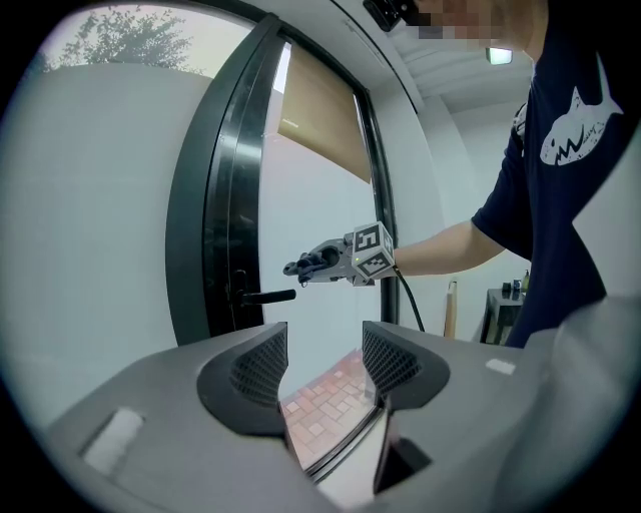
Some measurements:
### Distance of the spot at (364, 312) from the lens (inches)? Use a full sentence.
From the viewpoint of this photo, the spot at (364, 312) is 26.9 inches away.

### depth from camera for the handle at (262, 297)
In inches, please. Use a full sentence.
The distance from the camera to the handle at (262, 297) is 11.2 inches.

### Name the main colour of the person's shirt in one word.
Navy

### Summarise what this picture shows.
A person in a shark-print T-shirt reaches out with a device bearing black-and-white square markers on their hand, near the handle of an open dark-framed door, seen from above a gripper's two jaws.

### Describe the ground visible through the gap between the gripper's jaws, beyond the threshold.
The ground there is paved with reddish bricks.

